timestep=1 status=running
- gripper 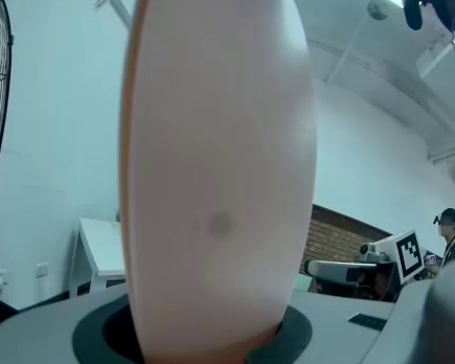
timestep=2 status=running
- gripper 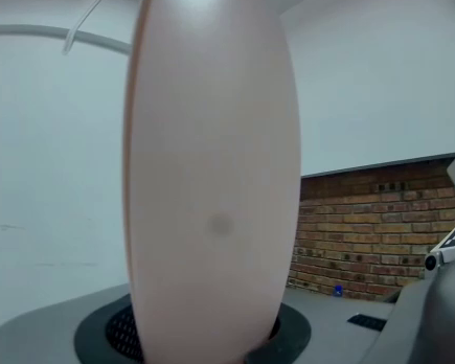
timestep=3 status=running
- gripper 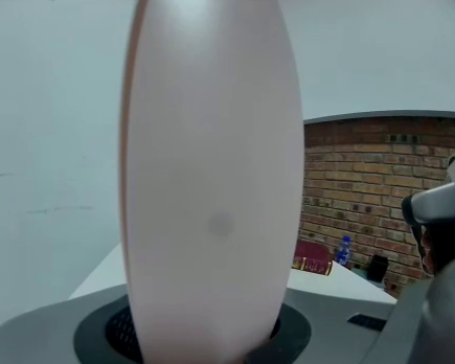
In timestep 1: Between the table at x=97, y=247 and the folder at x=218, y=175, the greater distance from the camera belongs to the table.
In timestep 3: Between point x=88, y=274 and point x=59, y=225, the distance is 250 mm.
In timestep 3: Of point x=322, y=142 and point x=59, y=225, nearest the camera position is point x=59, y=225.
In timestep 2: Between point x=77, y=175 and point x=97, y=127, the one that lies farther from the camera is point x=97, y=127.
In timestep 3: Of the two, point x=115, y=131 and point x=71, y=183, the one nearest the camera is point x=71, y=183.
